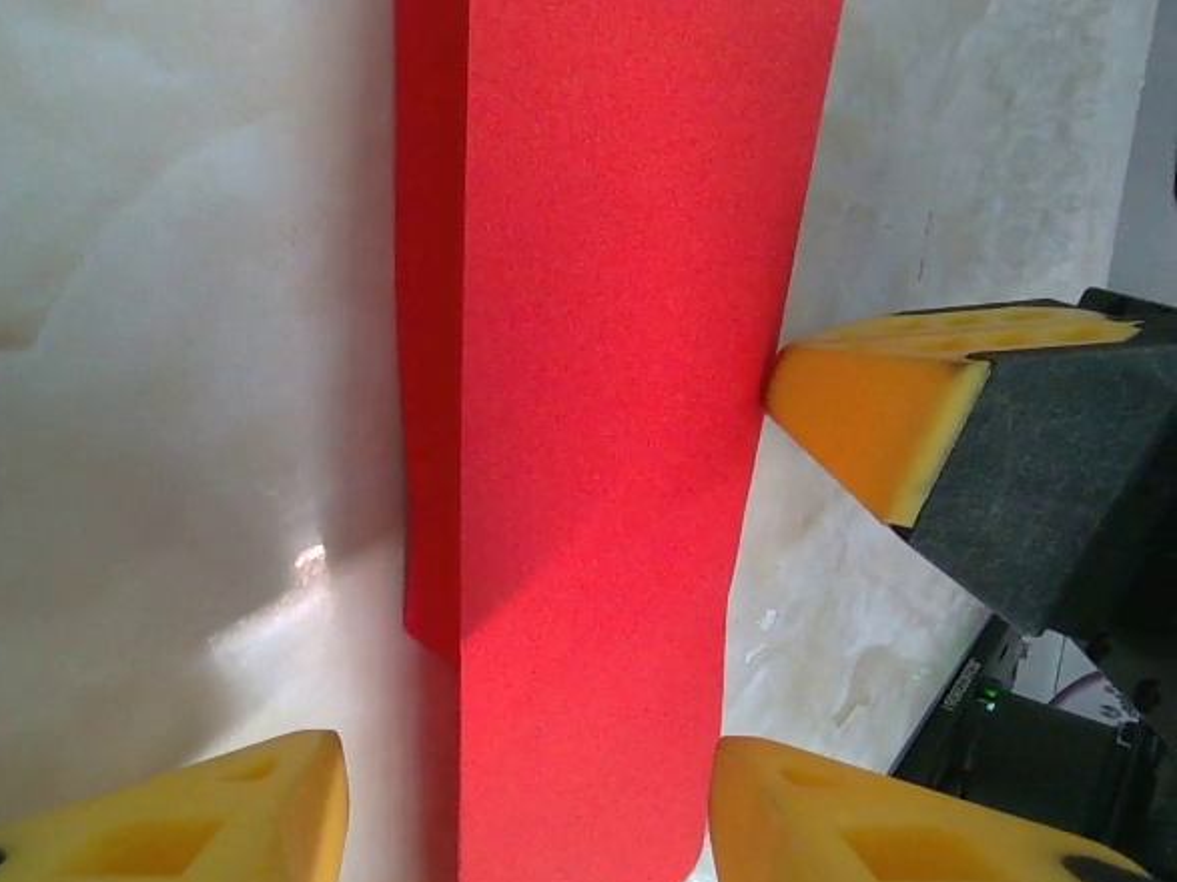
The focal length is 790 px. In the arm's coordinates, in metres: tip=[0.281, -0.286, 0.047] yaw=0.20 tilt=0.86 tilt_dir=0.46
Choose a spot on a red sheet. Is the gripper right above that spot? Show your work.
Red sheet: pixel (604, 157)
Spot straight below the gripper: (362, 681)
Offset right in the image ~ 0.034 m
Offset up in the image ~ 0.074 m
Image right, in the arm's axes = (cos(yaw), sin(yaw)) = (cos(0.20), sin(0.20)) = (0.980, 0.199)
Image up, in the arm's axes = (-sin(yaw), cos(yaw)) = (-0.199, 0.980)
Move = offset right * image right + offset up * image up = 0.034 * (0.980, 0.199) + 0.074 * (-0.199, 0.980) = (0.019, 0.079) m
New position = tip + move = (0.281, -0.286) + (0.019, 0.079) = (0.300, -0.207) m
Length of the move = sqrt(0.019**2 + 0.079**2) = 0.081 m
Lined up (within 0.02 m)? 0.081 >= 0.02, so no
